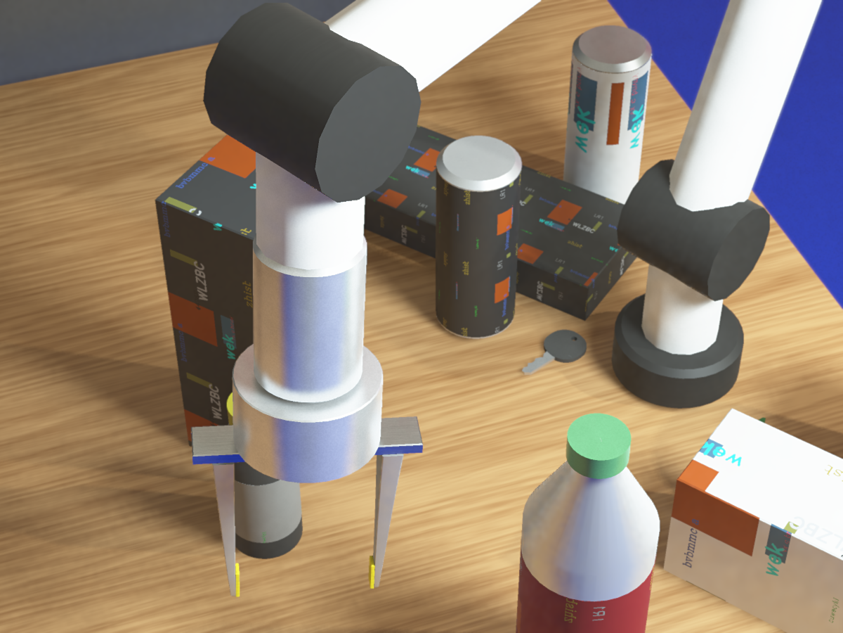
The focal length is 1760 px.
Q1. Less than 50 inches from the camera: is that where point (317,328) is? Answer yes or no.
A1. yes

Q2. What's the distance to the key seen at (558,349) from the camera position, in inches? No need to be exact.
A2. approximately 45 inches

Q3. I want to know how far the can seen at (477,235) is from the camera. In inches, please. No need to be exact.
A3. approximately 43 inches

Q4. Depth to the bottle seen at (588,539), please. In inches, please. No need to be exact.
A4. approximately 33 inches

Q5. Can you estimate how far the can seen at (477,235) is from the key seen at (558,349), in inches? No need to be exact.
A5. approximately 4 inches

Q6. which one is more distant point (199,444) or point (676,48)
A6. point (676,48)

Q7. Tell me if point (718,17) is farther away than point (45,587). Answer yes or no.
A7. yes

